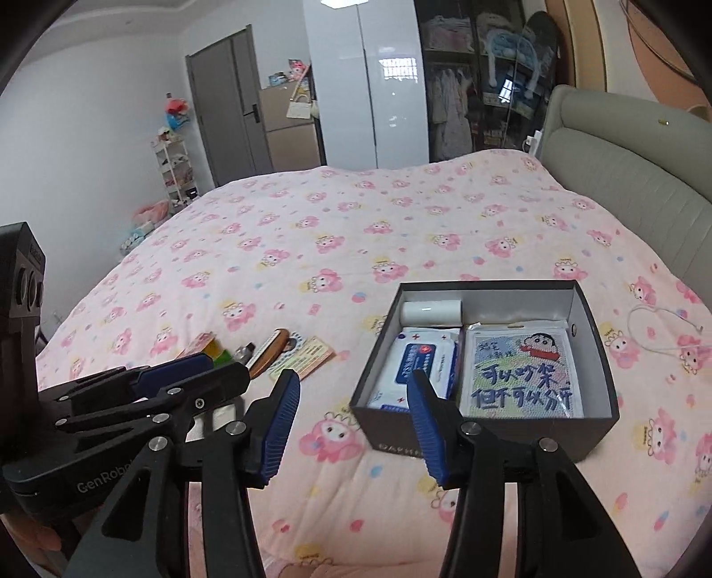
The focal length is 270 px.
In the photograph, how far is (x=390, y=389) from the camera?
1.075 feet

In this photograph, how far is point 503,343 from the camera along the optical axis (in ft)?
1.18

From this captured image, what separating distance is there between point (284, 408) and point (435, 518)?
29.2cm

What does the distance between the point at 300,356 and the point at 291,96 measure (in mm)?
2075

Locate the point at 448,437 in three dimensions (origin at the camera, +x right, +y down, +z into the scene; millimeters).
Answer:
(29, 40, 72)

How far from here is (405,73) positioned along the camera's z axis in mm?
1340

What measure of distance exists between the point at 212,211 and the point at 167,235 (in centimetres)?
23.4

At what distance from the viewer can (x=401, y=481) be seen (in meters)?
0.29

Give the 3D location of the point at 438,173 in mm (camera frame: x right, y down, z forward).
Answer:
(375, -570, 1056)

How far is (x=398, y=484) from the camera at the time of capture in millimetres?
288

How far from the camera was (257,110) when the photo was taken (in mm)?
2062

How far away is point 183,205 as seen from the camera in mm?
2168

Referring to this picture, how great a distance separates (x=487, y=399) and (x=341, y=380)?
8.47 inches

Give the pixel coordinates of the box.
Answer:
[596, 338]

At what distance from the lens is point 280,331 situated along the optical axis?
0.51m

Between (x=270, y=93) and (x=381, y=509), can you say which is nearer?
(x=381, y=509)

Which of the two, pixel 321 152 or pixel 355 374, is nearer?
pixel 355 374

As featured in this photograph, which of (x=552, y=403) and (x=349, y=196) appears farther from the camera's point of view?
(x=349, y=196)
